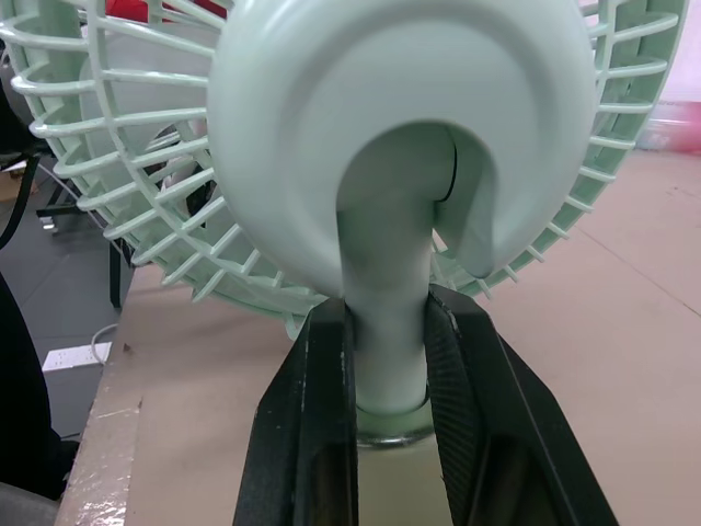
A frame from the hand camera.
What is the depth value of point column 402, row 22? 5.1cm.
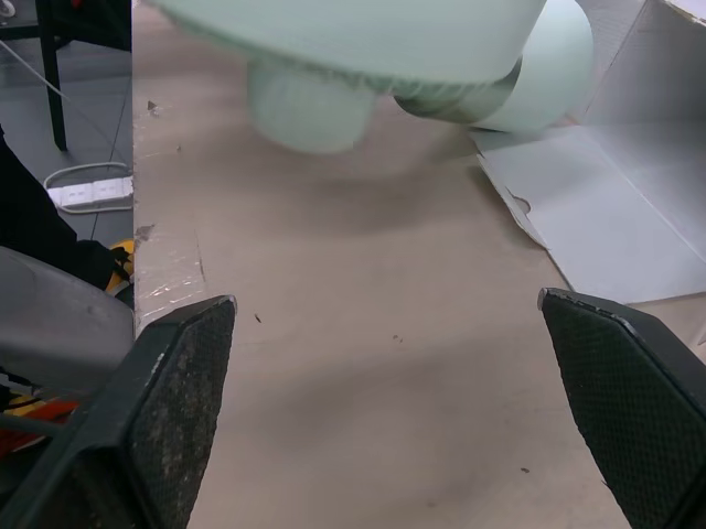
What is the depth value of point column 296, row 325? 18.4cm.
